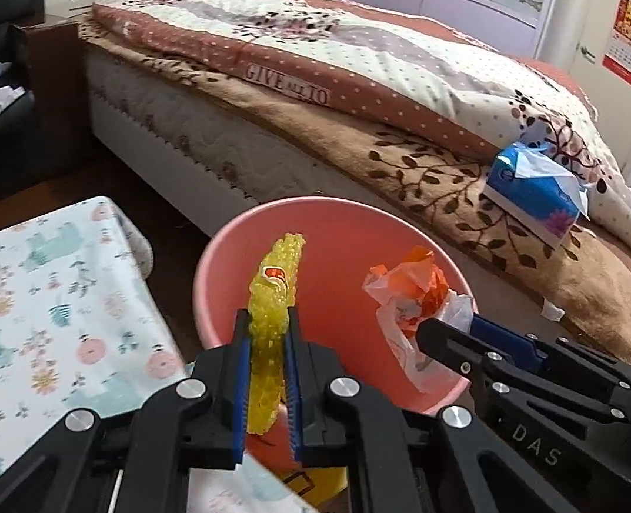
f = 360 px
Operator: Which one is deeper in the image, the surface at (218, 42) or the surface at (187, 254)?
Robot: surface at (187, 254)
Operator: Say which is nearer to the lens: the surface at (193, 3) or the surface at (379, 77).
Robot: surface at (379, 77)
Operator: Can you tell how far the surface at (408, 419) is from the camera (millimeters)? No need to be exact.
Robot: 76
